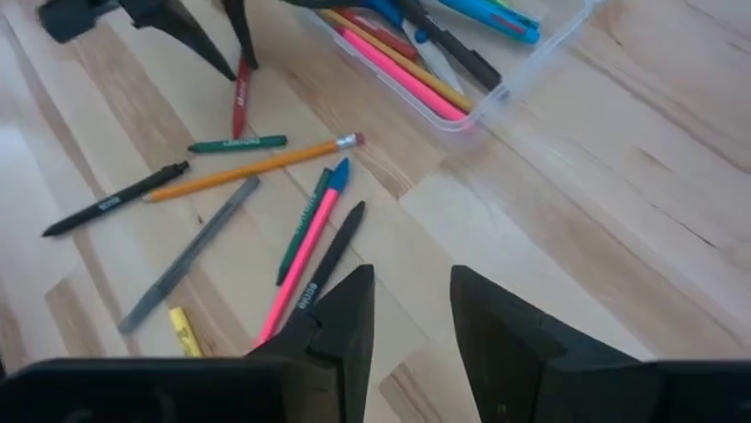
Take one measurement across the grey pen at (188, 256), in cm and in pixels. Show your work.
True span ≈ 15.4 cm
Endpoints: (121, 333), (257, 179)
Span in the image = √((257 − 121)² + (333 − 179)²) = 205 px
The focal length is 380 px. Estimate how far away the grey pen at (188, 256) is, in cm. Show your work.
Distance from the camera = focal length × true span / span in the image = 380 × 15.4 / 205 = 28.5 cm
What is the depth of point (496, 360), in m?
0.075
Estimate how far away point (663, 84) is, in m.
0.241
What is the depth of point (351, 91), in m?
0.293
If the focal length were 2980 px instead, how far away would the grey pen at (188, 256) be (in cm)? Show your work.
Distance from the camera = focal length × true span / span in the image = 2980 × 15.4 / 205 = 223.9 cm
